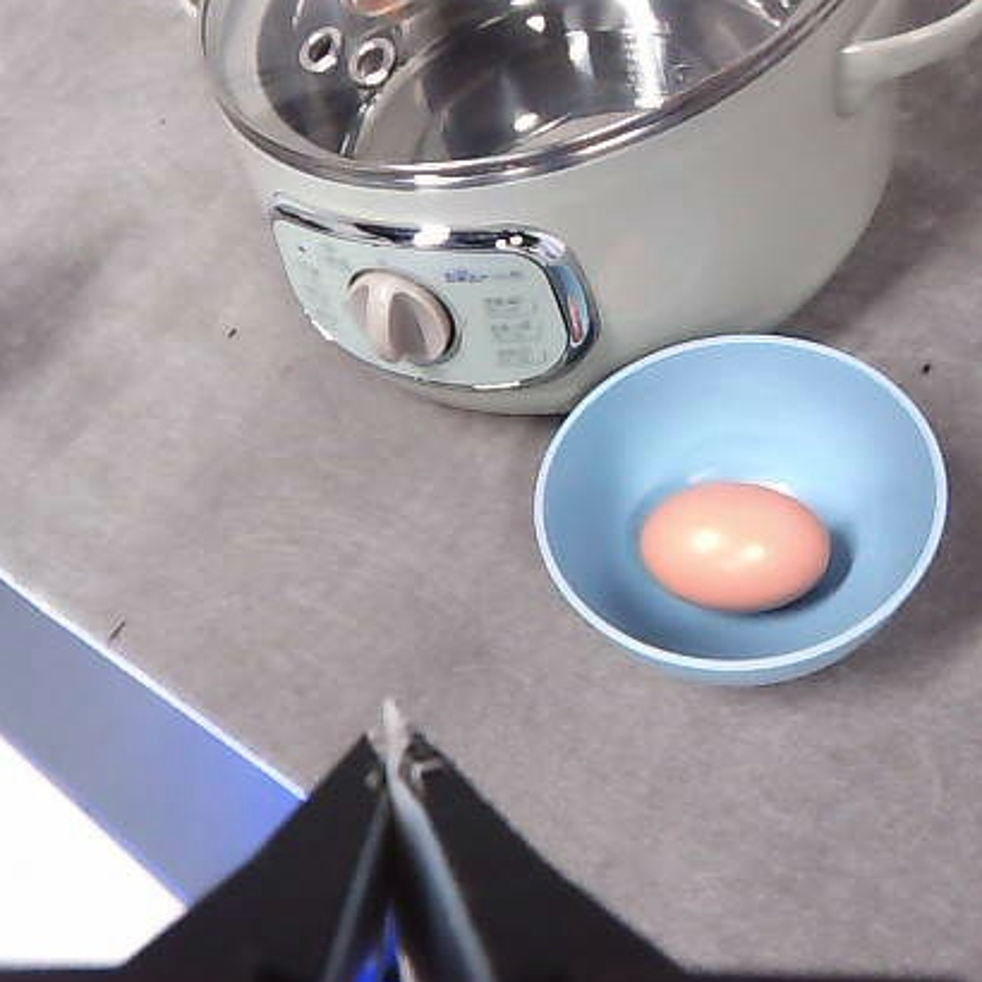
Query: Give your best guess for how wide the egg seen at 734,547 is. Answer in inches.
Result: To grasp the egg seen at 734,547, the gripper must open about 1.7 in.
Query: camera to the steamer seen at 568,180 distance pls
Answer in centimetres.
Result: The steamer seen at 568,180 has a depth from the camera of 31.5 cm.
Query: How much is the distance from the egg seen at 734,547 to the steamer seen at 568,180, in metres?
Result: From the egg seen at 734,547 to the steamer seen at 568,180 it is 0.125 m.
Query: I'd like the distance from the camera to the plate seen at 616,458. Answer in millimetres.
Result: From where the picture was taken, the plate seen at 616,458 is about 381 mm away.
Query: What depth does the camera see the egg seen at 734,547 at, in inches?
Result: From where the picture was taken, the egg seen at 734,547 is about 13.6 in away.
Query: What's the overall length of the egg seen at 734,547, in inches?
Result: The maximum extent of the egg seen at 734,547 is roughly 2.4 in.
